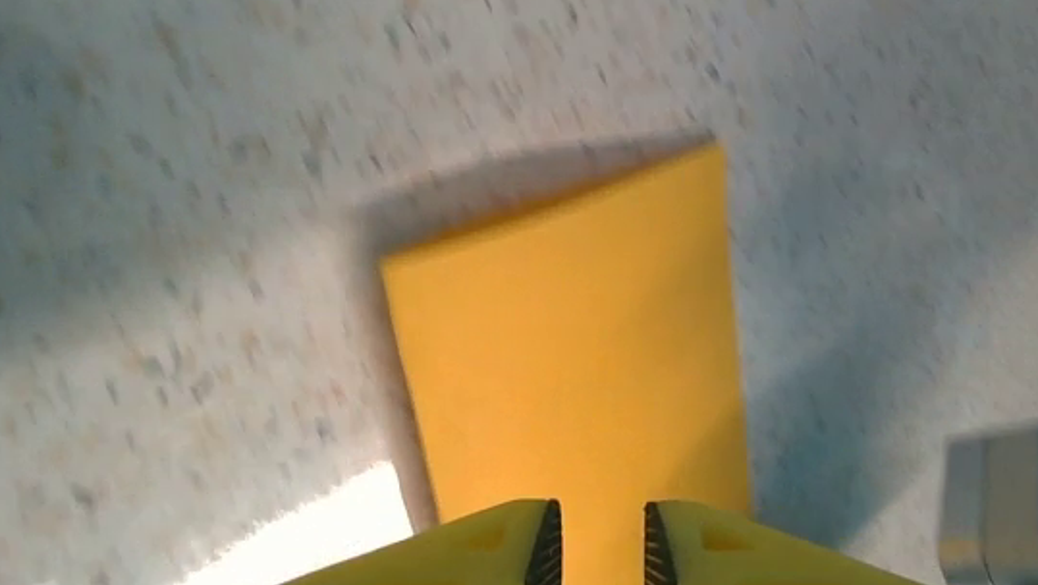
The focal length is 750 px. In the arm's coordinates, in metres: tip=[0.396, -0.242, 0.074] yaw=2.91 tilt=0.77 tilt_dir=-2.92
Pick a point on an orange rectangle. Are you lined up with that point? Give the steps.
Orange rectangle: pixel (575, 360)
Spot straight below the gripper: (382, 402)
Error right in the picture ≈ 0.045 m
Error up in the picture ≈ 0.000 m
Picture right, in the arm's axes = (cos(yaw), sin(yaw)) = (cos(2.91), sin(2.91)) = (-0.973, 0.230)
Picture up, in the arm's axes = (-sin(yaw), cos(yaw)) = (-0.230, -0.973)
Move = error right * picture right + error up * picture up = 0.045 * (-0.973, 0.230) + 0.000 * (-0.230, -0.973) = (-0.044, 0.010) m
New position = tip + move = (0.396, -0.242) + (-0.044, 0.010) = (0.352, -0.232) m
Distance to move = sqrt((-0.044)^2 + 0.010^2) = 0.045 m
Lined up (within 0.02 m)? 0.045 >= 0.02, so no
